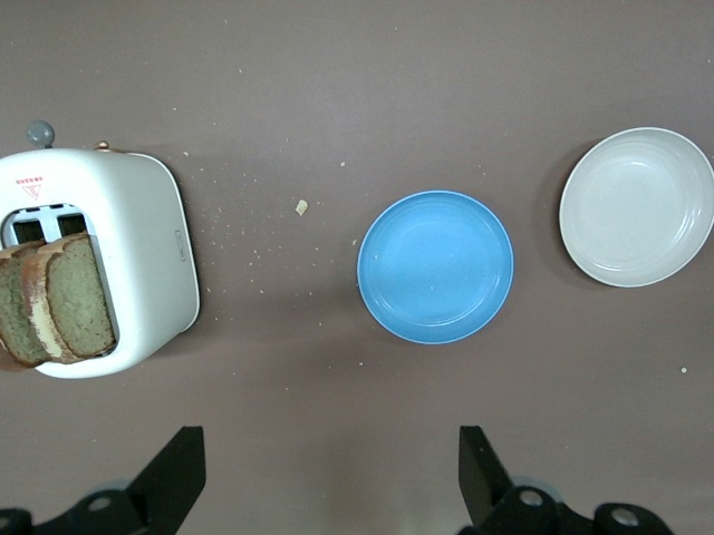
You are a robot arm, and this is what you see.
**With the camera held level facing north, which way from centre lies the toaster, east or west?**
West

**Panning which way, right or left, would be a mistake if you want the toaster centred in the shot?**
Right

